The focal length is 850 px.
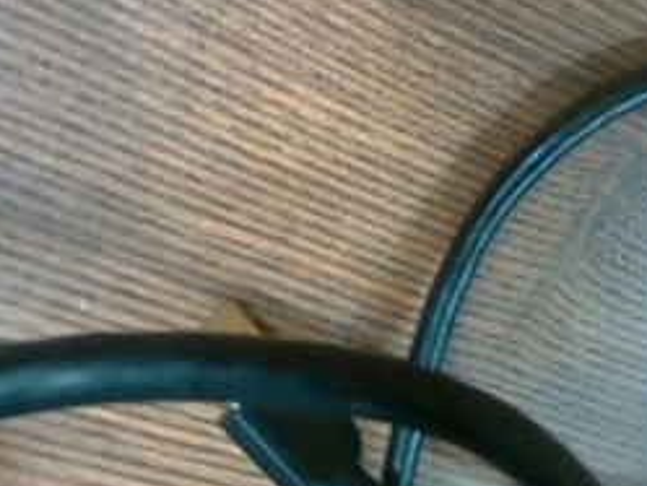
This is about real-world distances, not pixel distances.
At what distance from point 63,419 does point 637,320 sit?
0.096 meters

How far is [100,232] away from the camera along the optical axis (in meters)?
0.131

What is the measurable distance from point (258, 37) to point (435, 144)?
0.096 ft

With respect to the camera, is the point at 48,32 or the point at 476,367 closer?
the point at 48,32

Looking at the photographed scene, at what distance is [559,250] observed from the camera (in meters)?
0.137

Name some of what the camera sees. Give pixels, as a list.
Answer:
- black cord (76, 372)

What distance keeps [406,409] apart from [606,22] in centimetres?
7.7

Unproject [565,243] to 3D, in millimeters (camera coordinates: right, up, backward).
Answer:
(40, 0, -137)

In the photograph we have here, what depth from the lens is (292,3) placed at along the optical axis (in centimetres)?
12.1

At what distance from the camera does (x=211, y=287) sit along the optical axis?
136 millimetres

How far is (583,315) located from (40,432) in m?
0.090

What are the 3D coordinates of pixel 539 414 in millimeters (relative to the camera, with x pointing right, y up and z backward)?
(39, -31, -149)

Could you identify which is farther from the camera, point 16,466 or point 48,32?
point 16,466

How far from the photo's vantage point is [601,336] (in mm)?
144

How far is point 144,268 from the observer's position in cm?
13.4

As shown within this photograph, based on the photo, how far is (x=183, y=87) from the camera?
0.124 m

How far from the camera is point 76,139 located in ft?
0.414
